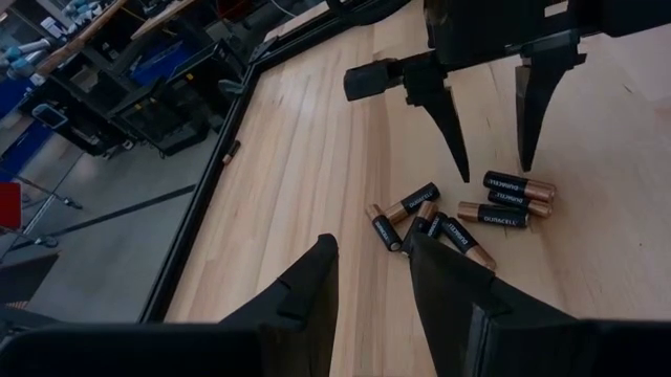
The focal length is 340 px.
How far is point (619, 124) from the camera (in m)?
0.251
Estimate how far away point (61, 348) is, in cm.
3.6
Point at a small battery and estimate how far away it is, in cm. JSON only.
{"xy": [497, 215], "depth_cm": 24.5}
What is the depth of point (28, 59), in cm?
307.1
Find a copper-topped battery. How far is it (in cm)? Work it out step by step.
Pixel: (406, 207)
Edges: (389, 217), (437, 188)
Span in the image = sqrt((437 - 389)^2 + (217 - 188)^2) = 56 px
Physical span: about 4.8 cm
Depth = focal length * physical span / span in the image = 340 * 4.8 / 56 = 29.1 cm
